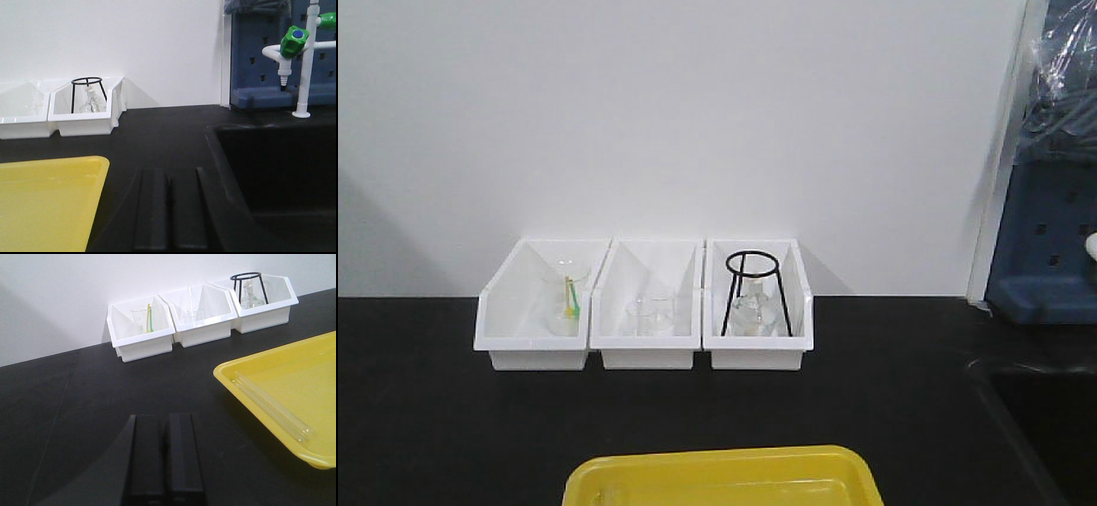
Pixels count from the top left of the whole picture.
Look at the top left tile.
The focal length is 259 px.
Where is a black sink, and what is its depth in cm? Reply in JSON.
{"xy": [283, 168], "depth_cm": 69.9}
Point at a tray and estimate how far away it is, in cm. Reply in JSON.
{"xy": [47, 199], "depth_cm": 41.1}
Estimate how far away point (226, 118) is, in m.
0.686
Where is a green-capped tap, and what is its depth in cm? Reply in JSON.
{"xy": [293, 42], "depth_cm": 50.8}
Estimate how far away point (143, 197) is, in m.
0.093
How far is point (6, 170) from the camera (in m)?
0.469
